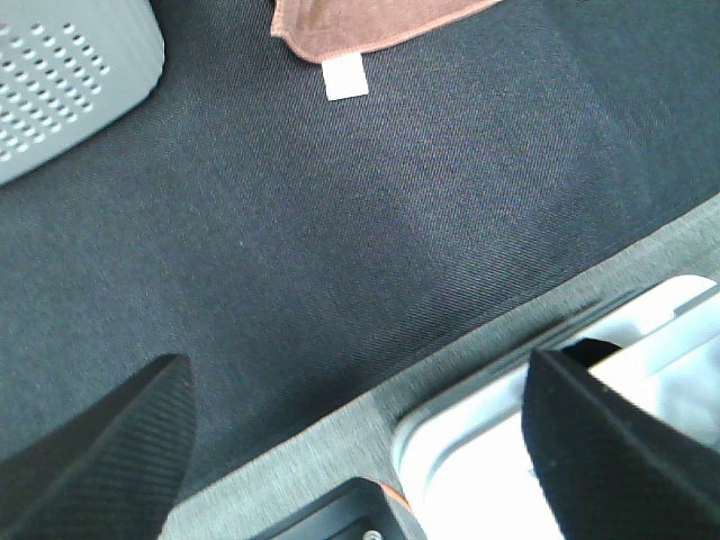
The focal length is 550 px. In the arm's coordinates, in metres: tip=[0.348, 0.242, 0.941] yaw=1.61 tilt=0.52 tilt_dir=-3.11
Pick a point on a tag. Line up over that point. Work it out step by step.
Tag: at (345, 77)
Where the gripper would land: (347, 353)
Gap right in the image: about -0.004 m
Gap up in the image: about 0.175 m
Image right, in the arm's axes = (cos(yaw), sin(yaw)) = (cos(1.61), sin(1.61)) = (-0.039, 0.999)
Image up, in the arm's axes = (-sin(yaw), cos(yaw)) = (-0.999, -0.039)
Move = gap right * image right + gap up * image up = -0.004 * (-0.039, 0.999) + 0.175 * (-0.999, -0.039) = (-0.175, -0.011) m
Target = tip + move = (0.348, 0.242) + (-0.175, -0.011) = (0.173, 0.231) m
Length of the move = sqrt((-0.175)^2 + (-0.011)^2) = 0.175 m
Lined up already (within 0.02 m)? 0.175 >= 0.02, so no
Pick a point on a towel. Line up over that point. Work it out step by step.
Towel: at (360, 23)
Where the gripper would land: (347, 353)
Gap right in the image: about 0.004 m
Gap up in the image: about 0.211 m
Image right, in the arm's axes = (cos(yaw), sin(yaw)) = (cos(1.61), sin(1.61)) = (-0.039, 0.999)
Image up, in the arm's axes = (-sin(yaw), cos(yaw)) = (-0.999, -0.039)
Move = gap right * image right + gap up * image up = 0.004 * (-0.039, 0.999) + 0.211 * (-0.999, -0.039) = (-0.211, -0.004) m
Target = tip + move = (0.348, 0.242) + (-0.211, -0.004) = (0.137, 0.238) m
Length of the move = sqrt((-0.211)^2 + (-0.004)^2) = 0.211 m
Lined up already (within 0.02 m)? 0.211 >= 0.02, so no
